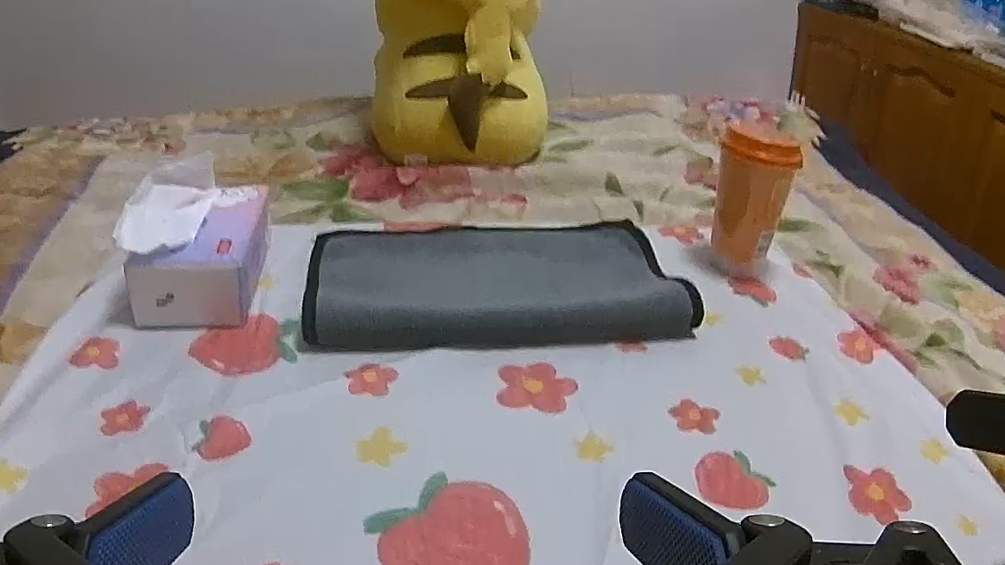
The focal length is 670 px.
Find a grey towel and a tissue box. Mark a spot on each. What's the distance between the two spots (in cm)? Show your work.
Grey towel: pixel (457, 285), depth ≈ 51.8 cm
Tissue box: pixel (199, 285), depth ≈ 47.2 cm
Difference across the image ≈ 19.2 cm
Depth difference = 51.8 - 47.2 = 4.6 cm
Straight-line distance = √(difference across the image² + depth difference²) = √(19.2² + 4.6²) = 19.7 cm
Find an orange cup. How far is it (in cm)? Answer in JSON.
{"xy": [759, 164], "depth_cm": 51.5}
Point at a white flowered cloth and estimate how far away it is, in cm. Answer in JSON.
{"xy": [422, 507], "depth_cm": 34.5}
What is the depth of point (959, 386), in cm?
43.5
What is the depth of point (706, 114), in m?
1.083
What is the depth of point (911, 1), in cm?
124.0
